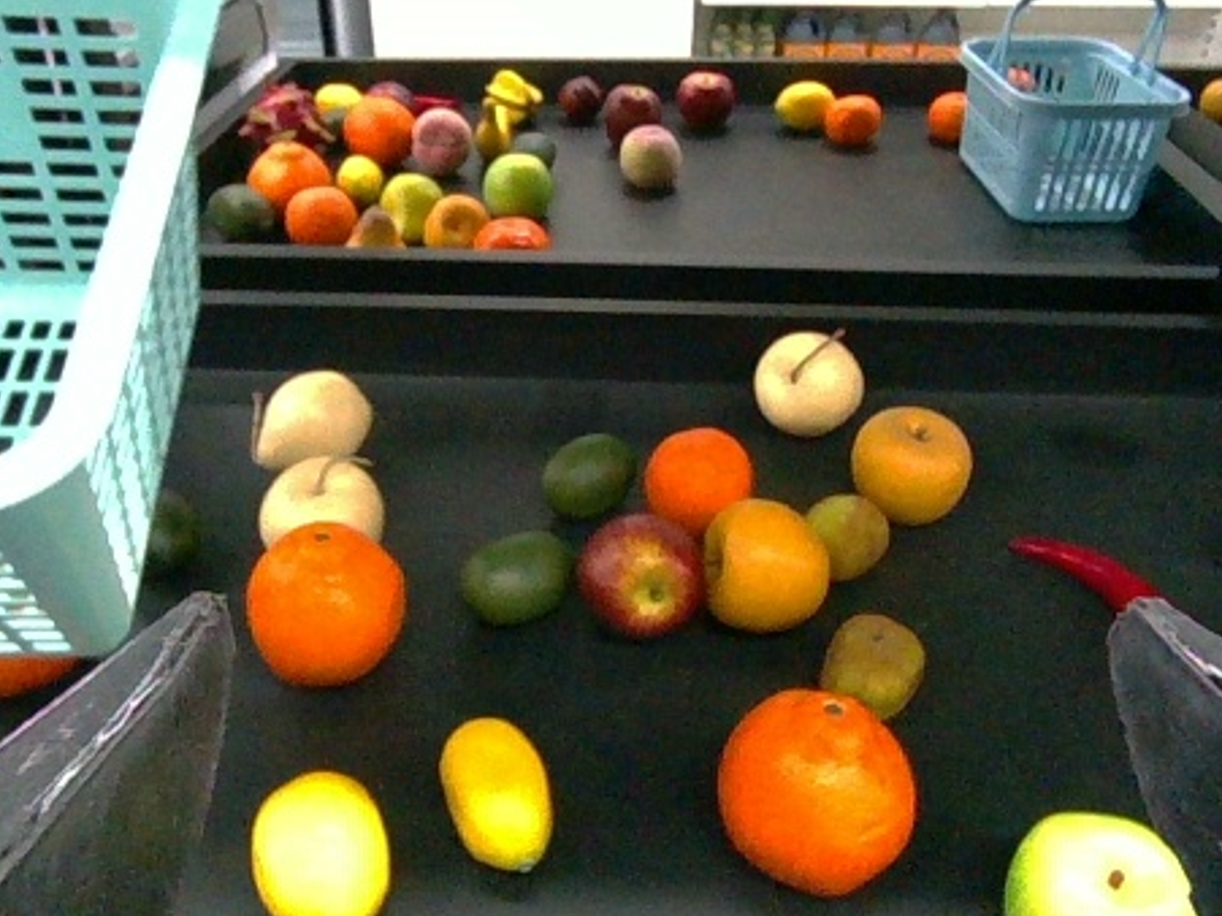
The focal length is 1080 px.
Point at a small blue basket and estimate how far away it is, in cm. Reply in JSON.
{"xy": [1068, 126], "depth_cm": 134.3}
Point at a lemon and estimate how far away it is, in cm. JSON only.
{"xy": [318, 855], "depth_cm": 52.0}
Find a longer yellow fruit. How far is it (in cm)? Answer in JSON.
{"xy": [497, 789], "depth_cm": 56.2}
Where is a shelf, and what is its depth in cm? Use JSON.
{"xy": [982, 643], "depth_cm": 70.9}
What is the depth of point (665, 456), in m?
0.786
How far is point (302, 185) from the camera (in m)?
1.517
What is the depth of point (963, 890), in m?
0.549
